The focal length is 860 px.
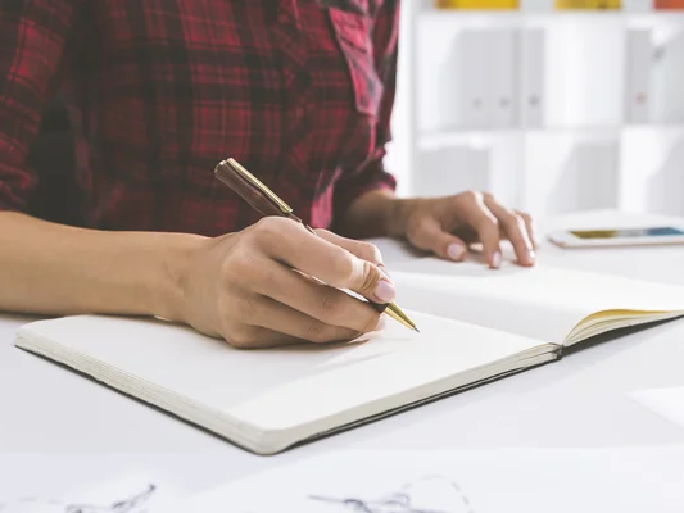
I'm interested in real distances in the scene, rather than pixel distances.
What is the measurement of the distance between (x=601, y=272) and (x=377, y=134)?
522 millimetres

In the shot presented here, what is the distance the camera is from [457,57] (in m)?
2.71

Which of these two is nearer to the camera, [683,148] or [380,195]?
[380,195]

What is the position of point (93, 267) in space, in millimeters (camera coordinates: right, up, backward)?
(-205, -9, -711)

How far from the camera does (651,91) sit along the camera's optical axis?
9.39ft

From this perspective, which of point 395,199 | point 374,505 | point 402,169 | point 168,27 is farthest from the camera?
point 402,169

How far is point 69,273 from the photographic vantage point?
72 centimetres

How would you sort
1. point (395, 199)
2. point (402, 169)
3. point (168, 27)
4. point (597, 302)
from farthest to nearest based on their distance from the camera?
point (402, 169), point (395, 199), point (168, 27), point (597, 302)

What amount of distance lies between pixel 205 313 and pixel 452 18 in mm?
2242

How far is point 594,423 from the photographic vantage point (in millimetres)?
490

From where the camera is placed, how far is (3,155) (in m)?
0.83

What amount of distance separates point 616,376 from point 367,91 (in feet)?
2.23

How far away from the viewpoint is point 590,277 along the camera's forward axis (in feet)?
2.71

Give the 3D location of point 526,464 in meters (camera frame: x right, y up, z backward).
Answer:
(0.09, -0.10, -0.43)

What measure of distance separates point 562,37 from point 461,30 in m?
0.38

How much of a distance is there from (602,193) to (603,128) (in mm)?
217

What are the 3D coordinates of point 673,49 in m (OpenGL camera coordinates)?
(1.12, 0.70, -2.90)

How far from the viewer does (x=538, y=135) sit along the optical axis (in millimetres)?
2825

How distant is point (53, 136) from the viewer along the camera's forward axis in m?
1.27

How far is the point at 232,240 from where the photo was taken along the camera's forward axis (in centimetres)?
61

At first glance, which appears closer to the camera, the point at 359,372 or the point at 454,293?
the point at 359,372

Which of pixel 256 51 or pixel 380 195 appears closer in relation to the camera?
pixel 256 51

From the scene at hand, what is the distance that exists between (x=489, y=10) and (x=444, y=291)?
209 centimetres
